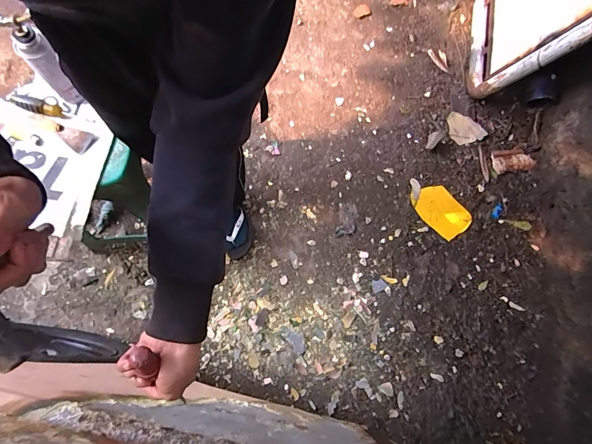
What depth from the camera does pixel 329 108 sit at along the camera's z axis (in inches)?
51.57

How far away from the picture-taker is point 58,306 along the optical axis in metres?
1.115

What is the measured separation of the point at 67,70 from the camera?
0.541m

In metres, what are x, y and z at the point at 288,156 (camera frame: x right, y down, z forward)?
(-0.027, -0.242, 1.267)

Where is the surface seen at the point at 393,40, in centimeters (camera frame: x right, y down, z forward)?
(39.0, -72.9, 136.9)

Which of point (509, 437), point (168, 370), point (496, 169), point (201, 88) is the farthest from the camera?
point (496, 169)

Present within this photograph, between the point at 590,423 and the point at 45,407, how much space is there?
1.282 metres

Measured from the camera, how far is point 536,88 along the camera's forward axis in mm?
1287

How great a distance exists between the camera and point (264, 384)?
109.2 cm

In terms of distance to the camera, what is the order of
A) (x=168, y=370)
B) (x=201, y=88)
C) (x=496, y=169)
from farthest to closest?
1. (x=496, y=169)
2. (x=168, y=370)
3. (x=201, y=88)

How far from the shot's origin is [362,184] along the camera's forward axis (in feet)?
4.097

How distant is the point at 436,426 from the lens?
1.098 metres

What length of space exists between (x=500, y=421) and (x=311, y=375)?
630 mm

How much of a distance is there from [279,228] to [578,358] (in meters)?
0.995

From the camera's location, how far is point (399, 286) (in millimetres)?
1182

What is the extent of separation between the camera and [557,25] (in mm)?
1058

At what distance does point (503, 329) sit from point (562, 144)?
0.676 meters

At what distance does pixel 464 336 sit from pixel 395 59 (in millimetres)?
1069

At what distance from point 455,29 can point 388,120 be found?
48.7 centimetres

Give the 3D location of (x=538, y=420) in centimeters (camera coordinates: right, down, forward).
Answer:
(76.2, 62.4, 107.0)

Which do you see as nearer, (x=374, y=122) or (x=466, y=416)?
(x=466, y=416)

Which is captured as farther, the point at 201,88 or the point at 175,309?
the point at 175,309

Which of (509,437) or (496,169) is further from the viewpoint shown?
(496,169)
